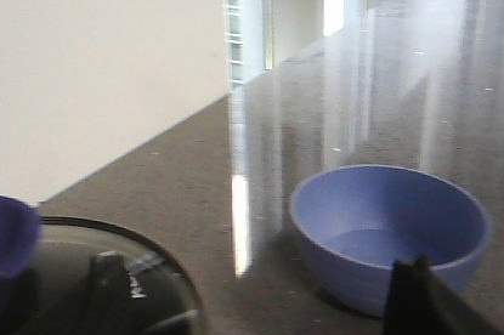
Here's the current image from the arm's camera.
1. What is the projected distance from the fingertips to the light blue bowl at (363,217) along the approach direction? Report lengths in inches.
Approx. 14.6 inches.
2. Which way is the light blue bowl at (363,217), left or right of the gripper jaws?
Right.
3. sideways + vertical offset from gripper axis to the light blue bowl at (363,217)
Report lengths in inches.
Right by 3.7 inches / down by 7.4 inches.
